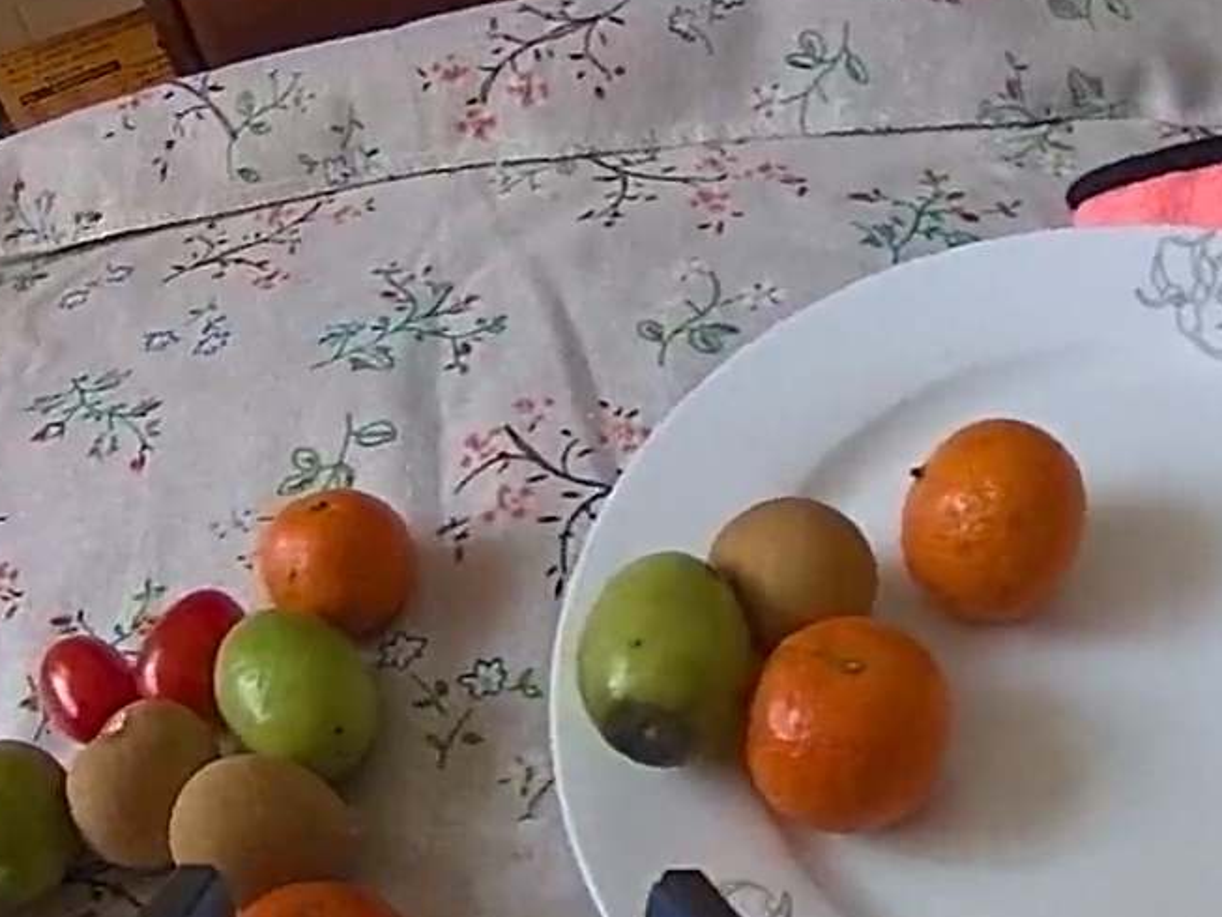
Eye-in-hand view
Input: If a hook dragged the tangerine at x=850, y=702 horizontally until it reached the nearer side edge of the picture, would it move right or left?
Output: right
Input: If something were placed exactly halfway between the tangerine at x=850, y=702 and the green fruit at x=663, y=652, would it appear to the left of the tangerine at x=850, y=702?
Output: yes
